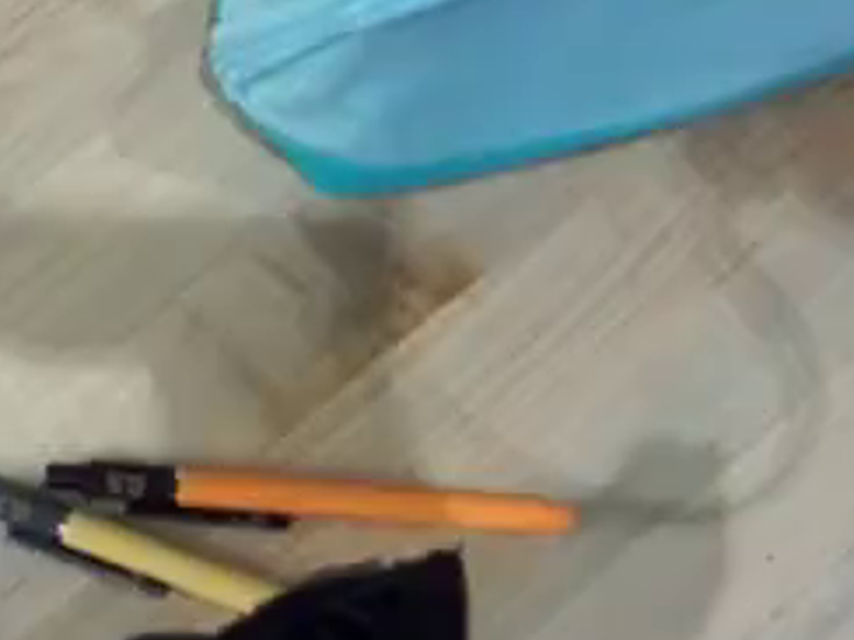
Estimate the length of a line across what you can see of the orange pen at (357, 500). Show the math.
True size ≈ 14.4 cm
Edge pixels: (50, 483), (574, 513)
Size in the image = √((574 − 50)² + (513 − 483)²) = 525 px
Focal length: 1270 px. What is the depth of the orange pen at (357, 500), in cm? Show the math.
Distance = focal length × true size ÷ size in the image = 1270 × 14.4 ÷ 525 = 34.8 cm
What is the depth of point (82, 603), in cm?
34.0
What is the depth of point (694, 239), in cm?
37.8
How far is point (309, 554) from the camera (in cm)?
35.4
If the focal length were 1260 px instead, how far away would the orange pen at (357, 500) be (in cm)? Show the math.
Distance = focal length × true size ÷ size in the image = 1260 × 14.4 ÷ 525 = 34.6 cm
